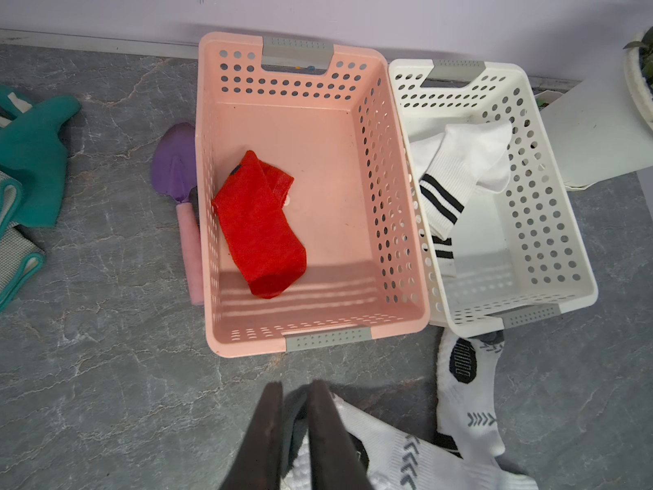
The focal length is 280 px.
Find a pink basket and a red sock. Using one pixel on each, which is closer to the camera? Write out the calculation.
Pink basket: pixel (317, 125), depth ≈ 37.7 cm
Red sock: pixel (266, 249), depth ≈ 30.4 cm
Compare the depths: 30.4 < 37.7
Answer: red sock
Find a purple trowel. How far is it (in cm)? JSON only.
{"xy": [173, 171], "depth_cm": 30.4}
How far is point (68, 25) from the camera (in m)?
0.34
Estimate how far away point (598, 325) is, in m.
0.41
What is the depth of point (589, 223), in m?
0.45
